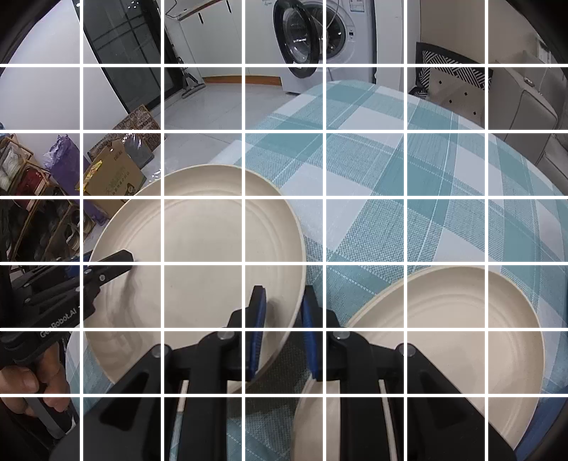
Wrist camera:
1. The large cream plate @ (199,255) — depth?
About 6.5 inches
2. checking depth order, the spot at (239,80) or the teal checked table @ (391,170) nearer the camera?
The teal checked table @ (391,170)
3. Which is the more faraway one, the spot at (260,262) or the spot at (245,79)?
The spot at (245,79)
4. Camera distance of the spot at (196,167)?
About 7.3 inches
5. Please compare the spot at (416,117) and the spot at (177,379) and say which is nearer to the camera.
The spot at (177,379)
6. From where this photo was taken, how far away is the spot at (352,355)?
About 2.6 inches
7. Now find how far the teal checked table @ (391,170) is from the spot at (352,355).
About 7.5 inches
